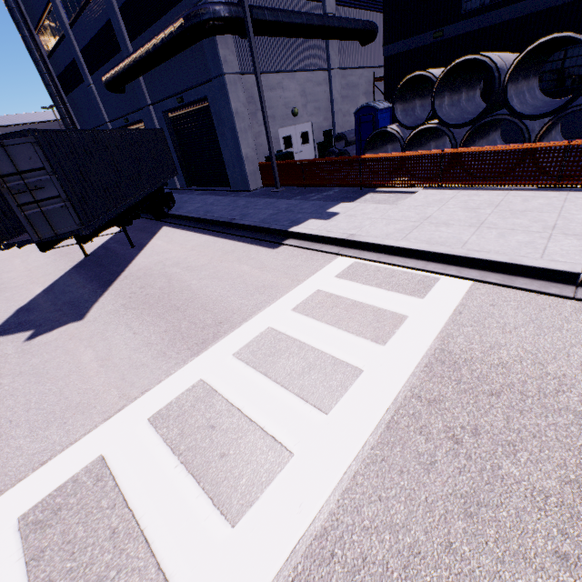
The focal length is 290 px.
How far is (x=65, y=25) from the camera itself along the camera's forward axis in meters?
20.2

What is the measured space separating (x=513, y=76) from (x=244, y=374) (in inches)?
466

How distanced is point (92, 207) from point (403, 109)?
1307 cm

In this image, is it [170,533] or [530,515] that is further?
[170,533]

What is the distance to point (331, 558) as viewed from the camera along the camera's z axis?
7.59 feet

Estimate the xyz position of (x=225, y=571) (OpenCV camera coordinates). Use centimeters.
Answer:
(-53, 227, 236)

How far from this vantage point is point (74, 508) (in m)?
2.98

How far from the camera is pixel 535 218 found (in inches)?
254

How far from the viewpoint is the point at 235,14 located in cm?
1130

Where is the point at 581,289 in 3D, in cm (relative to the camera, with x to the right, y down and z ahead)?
(446, -2, 446)

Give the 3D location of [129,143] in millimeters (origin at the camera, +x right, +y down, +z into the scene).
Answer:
(-6266, -5737, 11297)

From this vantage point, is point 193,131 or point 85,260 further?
point 193,131

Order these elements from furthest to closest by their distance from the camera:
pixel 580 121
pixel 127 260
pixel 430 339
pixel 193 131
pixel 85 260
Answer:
pixel 193 131
pixel 580 121
pixel 85 260
pixel 127 260
pixel 430 339

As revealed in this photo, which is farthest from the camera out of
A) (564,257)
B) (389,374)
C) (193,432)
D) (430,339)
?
(564,257)

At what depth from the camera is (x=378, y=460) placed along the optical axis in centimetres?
289

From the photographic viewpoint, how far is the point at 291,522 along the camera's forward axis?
2568mm

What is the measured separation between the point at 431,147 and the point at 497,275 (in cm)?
1080

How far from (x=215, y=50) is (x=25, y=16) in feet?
79.6

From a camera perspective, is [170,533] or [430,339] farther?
[430,339]

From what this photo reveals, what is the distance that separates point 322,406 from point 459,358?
1920 mm

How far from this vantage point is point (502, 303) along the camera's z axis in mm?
4609

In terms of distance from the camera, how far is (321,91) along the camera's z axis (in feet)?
57.9

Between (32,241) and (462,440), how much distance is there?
996cm
